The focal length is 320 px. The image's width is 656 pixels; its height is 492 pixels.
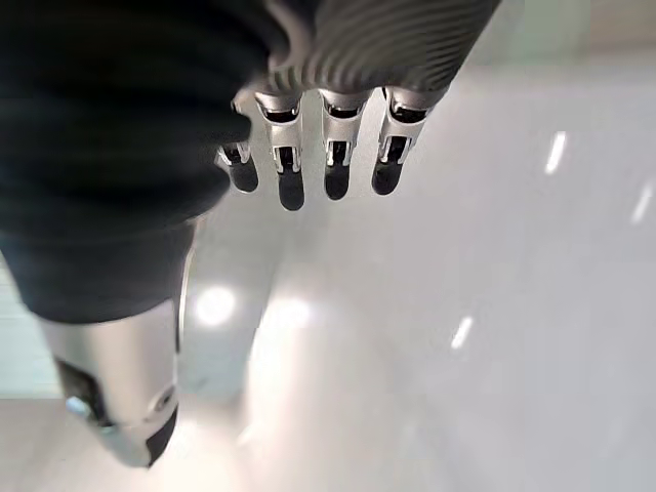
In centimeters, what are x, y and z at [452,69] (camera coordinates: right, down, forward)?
(3.8, -5.1, 8.7)

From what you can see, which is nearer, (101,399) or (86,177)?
(86,177)

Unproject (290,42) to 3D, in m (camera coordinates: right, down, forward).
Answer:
(-0.004, -0.043, 0.064)

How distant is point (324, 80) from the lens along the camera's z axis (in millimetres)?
81

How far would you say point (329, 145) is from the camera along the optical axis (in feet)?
0.519

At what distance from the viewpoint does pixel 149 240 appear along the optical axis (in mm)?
58

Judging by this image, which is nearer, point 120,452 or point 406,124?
point 120,452

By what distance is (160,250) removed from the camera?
0.204ft

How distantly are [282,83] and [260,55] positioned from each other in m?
0.020

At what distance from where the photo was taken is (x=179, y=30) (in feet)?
0.151

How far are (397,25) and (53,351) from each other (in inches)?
3.74

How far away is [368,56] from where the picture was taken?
0.075 metres

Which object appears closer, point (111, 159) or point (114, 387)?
point (111, 159)

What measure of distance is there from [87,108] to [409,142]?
0.437ft

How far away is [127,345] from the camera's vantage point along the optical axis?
0.067 m

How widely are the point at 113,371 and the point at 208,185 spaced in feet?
0.143

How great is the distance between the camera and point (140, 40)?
4.4 centimetres

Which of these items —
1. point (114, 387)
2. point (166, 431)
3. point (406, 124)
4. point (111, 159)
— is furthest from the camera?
point (406, 124)

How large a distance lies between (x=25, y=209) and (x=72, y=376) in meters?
0.035

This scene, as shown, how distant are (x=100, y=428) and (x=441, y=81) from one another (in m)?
0.128

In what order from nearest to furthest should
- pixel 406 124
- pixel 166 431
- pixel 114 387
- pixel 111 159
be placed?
pixel 111 159, pixel 114 387, pixel 166 431, pixel 406 124

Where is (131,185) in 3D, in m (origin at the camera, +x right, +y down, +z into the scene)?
(-0.028, -0.012, 0.051)

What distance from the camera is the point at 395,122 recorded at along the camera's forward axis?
5.14 inches
